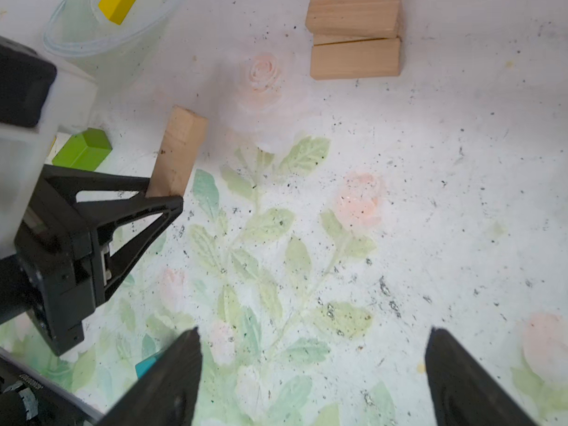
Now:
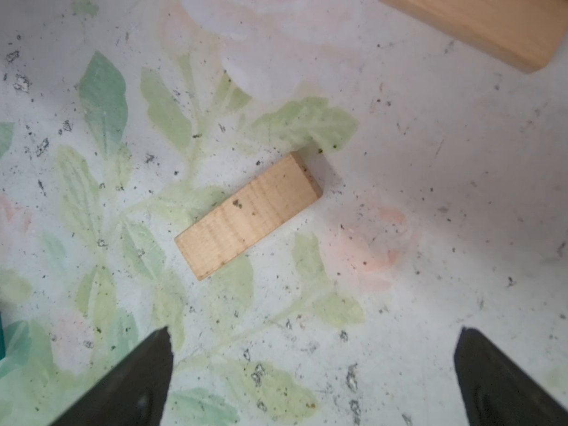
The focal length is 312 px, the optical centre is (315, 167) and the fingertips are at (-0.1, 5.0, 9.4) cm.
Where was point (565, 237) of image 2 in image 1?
[460, 144]
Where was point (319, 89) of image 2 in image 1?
[304, 133]
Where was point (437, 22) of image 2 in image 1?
[343, 76]
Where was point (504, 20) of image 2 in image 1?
[370, 60]
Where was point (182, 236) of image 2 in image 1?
[263, 245]
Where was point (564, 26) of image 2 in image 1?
[398, 49]
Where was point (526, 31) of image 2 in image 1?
[381, 59]
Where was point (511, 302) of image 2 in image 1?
[450, 194]
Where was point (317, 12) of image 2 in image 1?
[290, 99]
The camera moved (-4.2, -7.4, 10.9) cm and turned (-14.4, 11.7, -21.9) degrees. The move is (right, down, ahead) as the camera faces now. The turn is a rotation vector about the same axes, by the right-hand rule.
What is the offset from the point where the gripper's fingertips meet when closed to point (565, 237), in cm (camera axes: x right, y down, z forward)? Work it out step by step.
In image 1: (460, 144)
Lens distortion: small
With the camera's turn undone = (460, 144) rotated by (14.4, -11.7, 21.9) degrees = (405, 111)
Shift in x = 405 − 565 = -160 px
Pixels from centre = 405 − 315 = 90 px
Depth = (focal length × move right − pixels from centre × move ahead) / shift = (312 × (-4.2) − 90 × 10.9) / (-160) = (-1310.4 − 981) / (-160) = -2291.4 / (-160) = 14.3 cm
Right of the camera ≈ 11.5 cm
Down from the camera ≈ 3.0 cm
From the fingertips = (right, down, depth) − fingertips = (11.5, 3.0, 14.3) − (-0.1, 5.0, 9.4) = (11.6, -2.0, 4.9) cm
Between the fingers? no
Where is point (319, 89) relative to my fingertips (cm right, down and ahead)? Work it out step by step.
In image 1: (304, 133)
Lens distortion: small
With the camera's turn undone = (304, 133) rotated by (14.4, -11.7, 21.9) degrees = (268, 35)
Shift in y = 35 − 89 = -54 px
Pixels from centre = 35 − 167 = -132 px
Depth = (focal length × move down − pixels from centre × move ahead) / shift = (312 × (-7.4) − (-132) × 10.9) / (-54) = (-2308.8 − (-1438.8)) / (-54) = -870 / (-54) = 16.1 cm
Right of the camera ≈ 0.2 cm
Down from the camera ≈ -3.8 cm
From the fingertips = (right, down, depth) − fingertips = (0.2, -3.8, 16.1) − (-0.1, 5.0, 9.4) = (0.3, -8.8, 6.7) cm
Between the fingers? no
